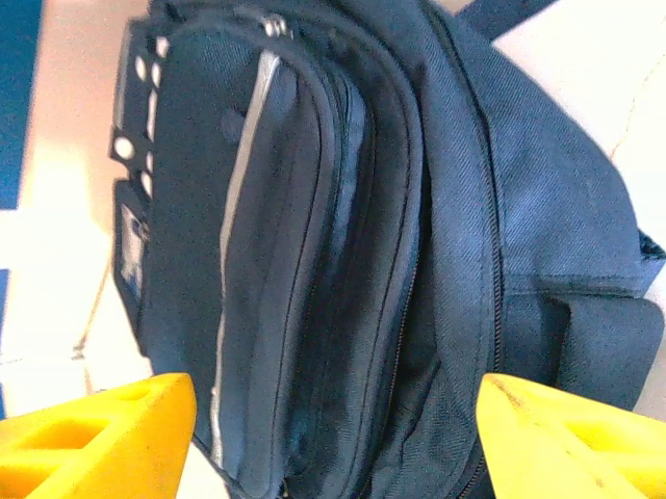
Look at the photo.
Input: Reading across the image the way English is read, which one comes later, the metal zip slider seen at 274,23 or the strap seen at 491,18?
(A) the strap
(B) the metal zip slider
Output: A
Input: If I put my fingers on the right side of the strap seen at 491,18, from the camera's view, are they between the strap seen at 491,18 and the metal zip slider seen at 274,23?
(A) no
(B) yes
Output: A
